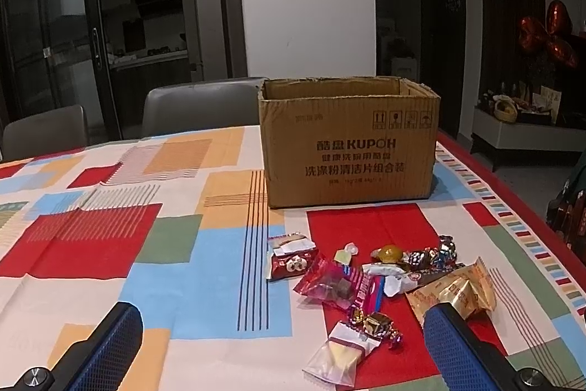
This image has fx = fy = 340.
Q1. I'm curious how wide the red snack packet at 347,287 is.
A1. ~3.7 centimetres

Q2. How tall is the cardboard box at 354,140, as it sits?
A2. ~15.0 centimetres

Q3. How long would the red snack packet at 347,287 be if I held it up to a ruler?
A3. ~6.2 centimetres

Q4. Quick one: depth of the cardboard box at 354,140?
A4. ~41.9 centimetres

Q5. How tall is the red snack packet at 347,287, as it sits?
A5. ~2.7 centimetres

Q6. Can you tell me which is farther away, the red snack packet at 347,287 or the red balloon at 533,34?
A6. the red balloon

